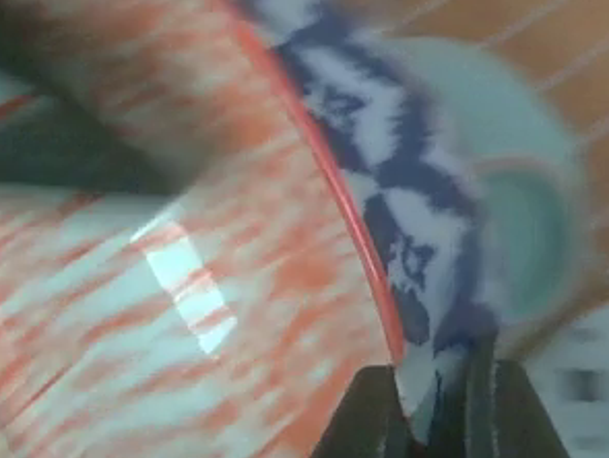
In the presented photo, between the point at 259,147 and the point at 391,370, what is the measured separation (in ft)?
0.153

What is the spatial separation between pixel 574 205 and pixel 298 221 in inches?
5.05

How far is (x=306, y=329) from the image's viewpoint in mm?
124

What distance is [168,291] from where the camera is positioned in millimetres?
139

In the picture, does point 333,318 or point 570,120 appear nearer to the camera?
point 333,318

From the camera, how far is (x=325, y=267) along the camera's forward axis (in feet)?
0.396

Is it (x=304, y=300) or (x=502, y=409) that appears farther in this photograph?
(x=304, y=300)

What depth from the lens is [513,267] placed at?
0.745 ft

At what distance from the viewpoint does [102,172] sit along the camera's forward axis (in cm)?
14.9

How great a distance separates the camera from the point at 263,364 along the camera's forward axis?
0.130 meters

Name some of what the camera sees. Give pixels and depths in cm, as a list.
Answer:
- red-patterned bowl (168, 314): 13.8 cm

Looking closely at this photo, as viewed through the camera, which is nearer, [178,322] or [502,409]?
[502,409]

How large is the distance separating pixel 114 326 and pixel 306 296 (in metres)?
0.038

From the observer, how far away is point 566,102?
0.360 m

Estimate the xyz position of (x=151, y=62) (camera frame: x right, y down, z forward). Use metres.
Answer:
(-0.026, -0.029, 0.143)

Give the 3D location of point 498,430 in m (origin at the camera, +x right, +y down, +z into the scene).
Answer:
(0.018, 0.018, 0.074)

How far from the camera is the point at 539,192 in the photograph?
22.4 centimetres
